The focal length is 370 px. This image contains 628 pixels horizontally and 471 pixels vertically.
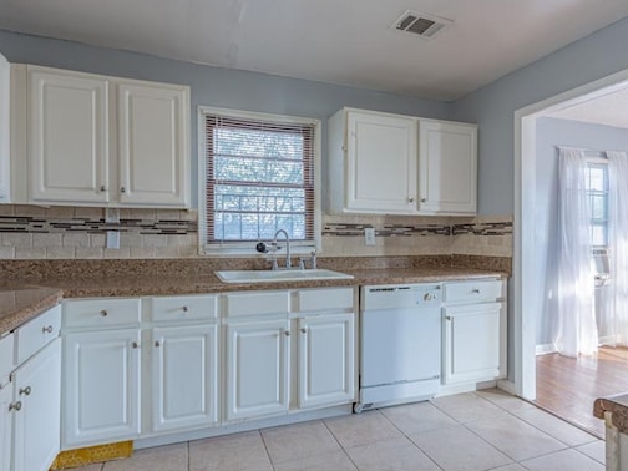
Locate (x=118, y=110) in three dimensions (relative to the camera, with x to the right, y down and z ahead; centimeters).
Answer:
(-115, -74, 221)

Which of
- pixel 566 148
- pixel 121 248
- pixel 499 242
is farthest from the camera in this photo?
pixel 566 148

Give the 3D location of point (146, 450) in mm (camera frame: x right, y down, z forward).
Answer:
(-921, 1184, 2052)

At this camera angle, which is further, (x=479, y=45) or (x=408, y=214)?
(x=408, y=214)

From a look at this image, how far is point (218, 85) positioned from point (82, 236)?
1392 mm

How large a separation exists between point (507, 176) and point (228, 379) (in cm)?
246

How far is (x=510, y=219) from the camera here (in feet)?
9.25

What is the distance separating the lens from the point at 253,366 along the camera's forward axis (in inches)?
85.1

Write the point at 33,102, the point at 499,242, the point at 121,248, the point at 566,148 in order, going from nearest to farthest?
the point at 33,102 → the point at 121,248 → the point at 499,242 → the point at 566,148

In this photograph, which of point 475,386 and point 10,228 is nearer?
point 10,228

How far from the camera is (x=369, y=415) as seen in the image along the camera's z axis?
2.44m

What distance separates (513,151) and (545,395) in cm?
184

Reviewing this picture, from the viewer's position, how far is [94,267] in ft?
7.90

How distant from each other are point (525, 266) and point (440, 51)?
5.39 ft

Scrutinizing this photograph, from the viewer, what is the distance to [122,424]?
6.38 ft

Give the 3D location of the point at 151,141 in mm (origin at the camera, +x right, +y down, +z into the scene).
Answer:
(-988, -573, 2269)

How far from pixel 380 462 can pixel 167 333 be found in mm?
1317

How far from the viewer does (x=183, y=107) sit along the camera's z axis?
2325 mm

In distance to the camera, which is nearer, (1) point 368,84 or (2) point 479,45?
(2) point 479,45

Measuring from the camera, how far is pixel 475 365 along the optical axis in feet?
8.94

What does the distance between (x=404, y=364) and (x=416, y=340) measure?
7.1 inches

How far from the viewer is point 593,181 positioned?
395 cm

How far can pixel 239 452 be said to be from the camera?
2023 mm
